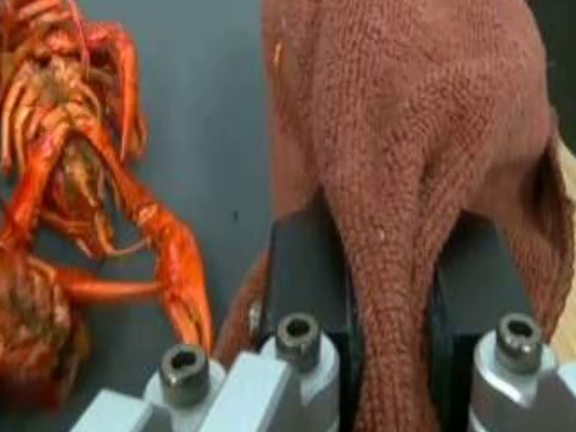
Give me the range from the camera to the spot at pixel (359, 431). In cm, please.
About 9 cm.

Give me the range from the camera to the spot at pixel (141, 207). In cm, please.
About 20 cm.

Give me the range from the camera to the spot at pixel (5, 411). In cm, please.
About 17 cm.

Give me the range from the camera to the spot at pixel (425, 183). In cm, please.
About 11 cm.

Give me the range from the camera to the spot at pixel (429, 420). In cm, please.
About 10 cm.

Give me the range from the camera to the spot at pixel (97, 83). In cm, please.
About 20 cm.

